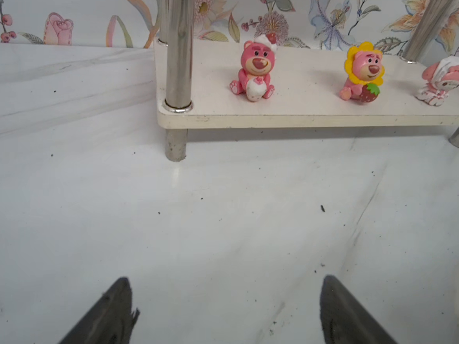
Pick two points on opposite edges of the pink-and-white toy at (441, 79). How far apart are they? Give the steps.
Physical size ≈ 4.1 cm
Opposite edges: (431, 65), (449, 90)
Size in the image = √((449 − 431)² + (90 − 65)²) = 31 px
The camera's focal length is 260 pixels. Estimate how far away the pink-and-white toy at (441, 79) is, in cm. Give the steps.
Depth = focal length × physical size ÷ size in the image = 260 × 4.1 ÷ 31 = 34.4 cm
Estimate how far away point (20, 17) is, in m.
0.470
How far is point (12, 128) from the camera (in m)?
0.299
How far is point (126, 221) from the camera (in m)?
0.237
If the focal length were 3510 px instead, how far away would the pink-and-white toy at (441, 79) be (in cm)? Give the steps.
Depth = focal length × physical size ÷ size in the image = 3510 × 4.1 ÷ 31 = 464.2 cm
